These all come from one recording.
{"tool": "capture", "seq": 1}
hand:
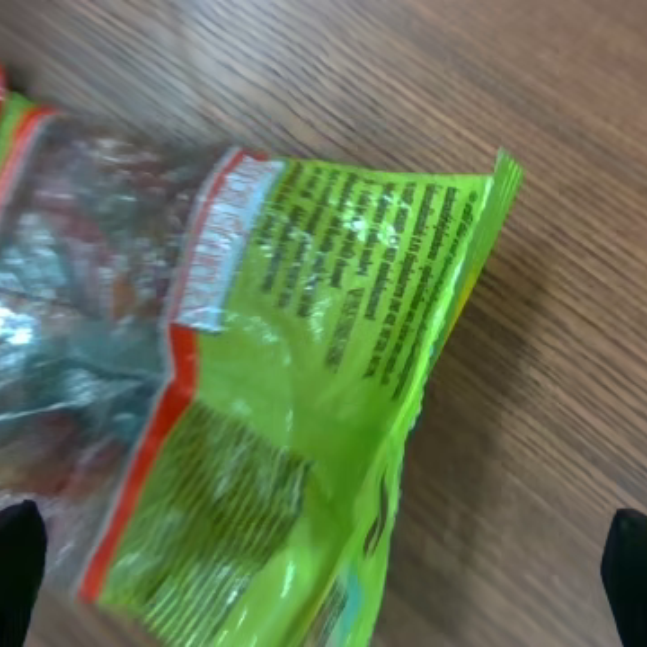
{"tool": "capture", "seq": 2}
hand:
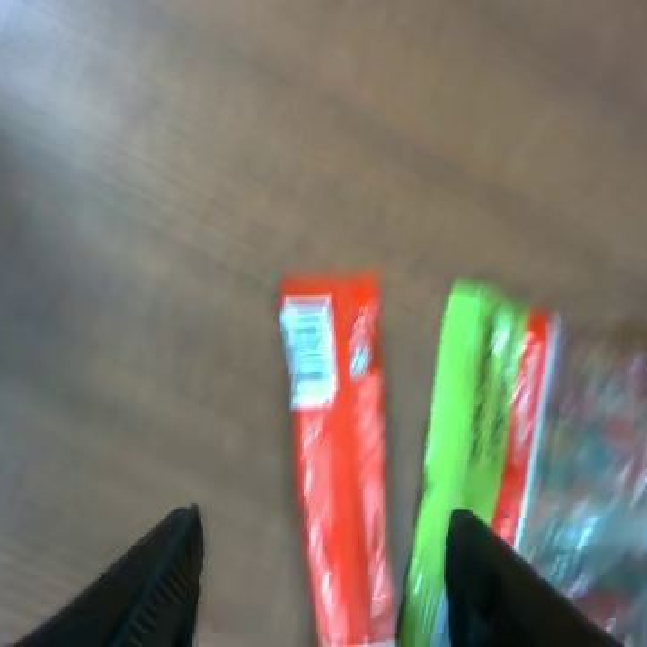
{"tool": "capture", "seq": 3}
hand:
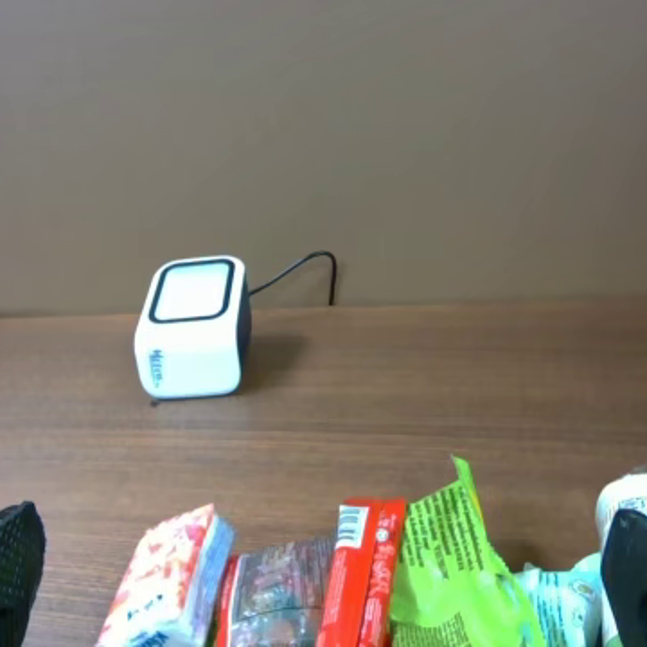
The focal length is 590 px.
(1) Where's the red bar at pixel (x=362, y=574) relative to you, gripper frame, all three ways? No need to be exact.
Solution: Right by 1 inch, down by 6 inches, forward by 5 inches
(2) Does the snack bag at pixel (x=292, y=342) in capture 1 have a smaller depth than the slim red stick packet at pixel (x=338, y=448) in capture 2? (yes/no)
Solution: Yes
